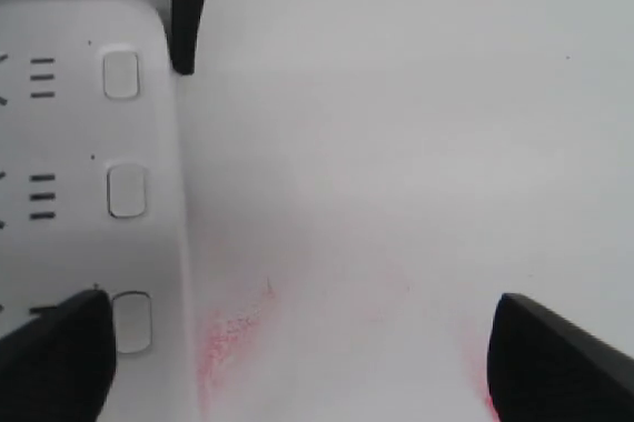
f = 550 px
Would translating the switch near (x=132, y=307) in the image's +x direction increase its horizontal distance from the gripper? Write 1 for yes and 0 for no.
0

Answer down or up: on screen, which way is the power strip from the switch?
up

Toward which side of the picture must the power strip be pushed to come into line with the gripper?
right

